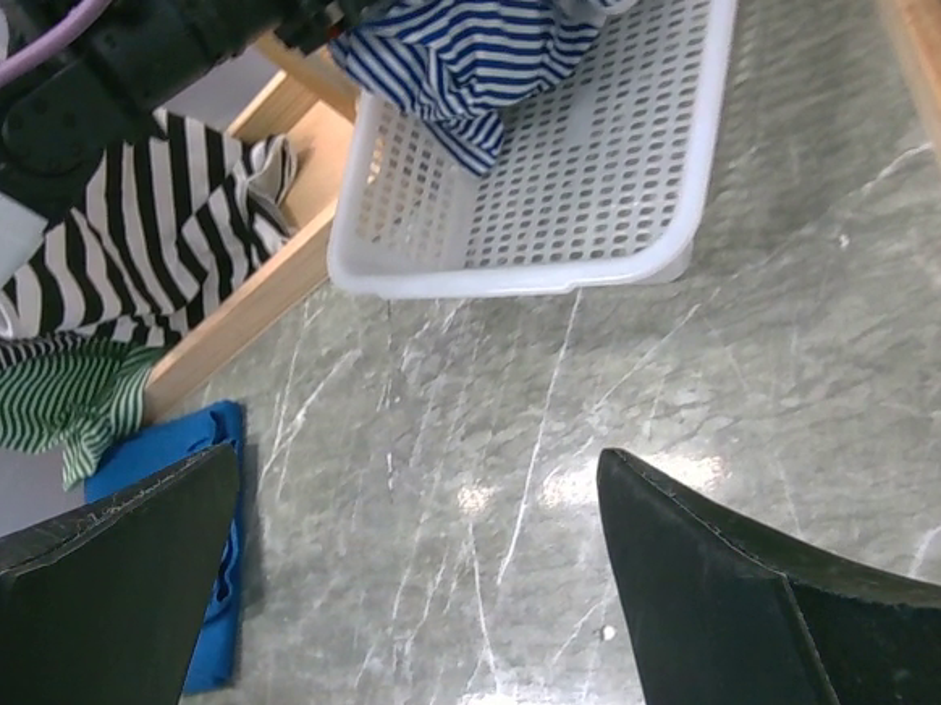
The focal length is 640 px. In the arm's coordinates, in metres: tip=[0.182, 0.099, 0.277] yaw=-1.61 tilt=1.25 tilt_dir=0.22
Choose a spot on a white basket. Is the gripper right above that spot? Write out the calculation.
White basket: at (590, 201)
Where the gripper would land: (731, 526)
Gap right in the image ≈ -0.066 m
Gap up in the image ≈ 0.231 m
Image right, in the arm's axes = (cos(yaw), sin(yaw)) = (cos(-1.61), sin(-1.61)) = (-0.039, -0.999)
Image up, in the arm's axes = (-sin(yaw), cos(yaw)) = (0.999, -0.039)
Move = gap right × image right + gap up × image up = -0.066 × (-0.039, -0.999) + 0.231 × (0.999, -0.039) = (0.233, 0.057) m
Goal = tip + move = (0.182, 0.099) + (0.233, 0.057) = (0.415, 0.156) m
Length of the move = √(0.233² + 0.057²) = 0.240 m
Lined up (within 0.02 m)? 0.240 ≥ 0.02, so no
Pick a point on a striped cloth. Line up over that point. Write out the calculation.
Striped cloth: at (453, 60)
Where the gripper would land: (731, 526)
Gap right in the image ≈ -0.102 m
Gap up in the image ≈ 0.289 m
Image right, in the arm's axes = (cos(yaw), sin(yaw)) = (cos(-1.61), sin(-1.61)) = (-0.039, -0.999)
Image up, in the arm's axes = (-sin(yaw), cos(yaw)) = (0.999, -0.039)
Move = gap right × image right + gap up × image up = -0.102 × (-0.039, -0.999) + 0.289 × (0.999, -0.039) = (0.293, 0.091) m
Goal = tip + move = (0.182, 0.099) + (0.293, 0.091) = (0.475, 0.190) m
Length of the move = √(0.293² + 0.091²) = 0.307 m
Lined up already (within 0.02 m)? 0.307 ≥ 0.02, so no
